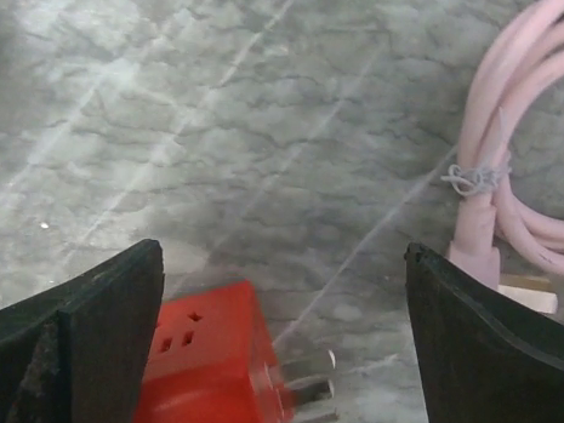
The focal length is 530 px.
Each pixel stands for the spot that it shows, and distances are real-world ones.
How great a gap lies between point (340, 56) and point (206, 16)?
45 millimetres

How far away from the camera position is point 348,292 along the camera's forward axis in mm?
191

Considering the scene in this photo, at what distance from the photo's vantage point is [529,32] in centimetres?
14.8

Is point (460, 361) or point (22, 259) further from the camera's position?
point (22, 259)

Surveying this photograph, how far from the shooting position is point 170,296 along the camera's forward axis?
7.44 inches

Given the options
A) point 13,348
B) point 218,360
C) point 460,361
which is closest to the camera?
point 13,348

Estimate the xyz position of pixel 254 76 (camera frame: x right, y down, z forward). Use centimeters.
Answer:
(-0.9, -4.4, 17.1)

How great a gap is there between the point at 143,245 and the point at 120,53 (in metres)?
0.068

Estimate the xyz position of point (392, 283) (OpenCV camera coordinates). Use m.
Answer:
(0.040, 0.026, 0.191)

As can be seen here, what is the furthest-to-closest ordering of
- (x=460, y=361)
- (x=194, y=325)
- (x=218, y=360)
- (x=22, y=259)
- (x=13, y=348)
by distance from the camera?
(x=22, y=259) > (x=194, y=325) > (x=218, y=360) > (x=460, y=361) > (x=13, y=348)

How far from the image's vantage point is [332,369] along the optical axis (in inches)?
7.82

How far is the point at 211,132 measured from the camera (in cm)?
17.5

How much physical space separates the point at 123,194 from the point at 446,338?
4.64 inches

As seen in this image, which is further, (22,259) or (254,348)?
(22,259)

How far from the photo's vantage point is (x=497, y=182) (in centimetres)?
15.9

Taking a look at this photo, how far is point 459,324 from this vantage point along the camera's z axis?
0.321 feet

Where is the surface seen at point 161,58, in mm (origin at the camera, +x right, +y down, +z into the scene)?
(-39, -49, 168)

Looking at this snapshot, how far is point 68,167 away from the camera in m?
0.176

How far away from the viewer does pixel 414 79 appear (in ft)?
0.567

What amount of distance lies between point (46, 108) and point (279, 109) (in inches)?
2.96

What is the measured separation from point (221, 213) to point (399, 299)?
72 mm

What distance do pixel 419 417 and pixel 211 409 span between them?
0.354 ft

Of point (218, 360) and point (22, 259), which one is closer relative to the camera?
point (218, 360)
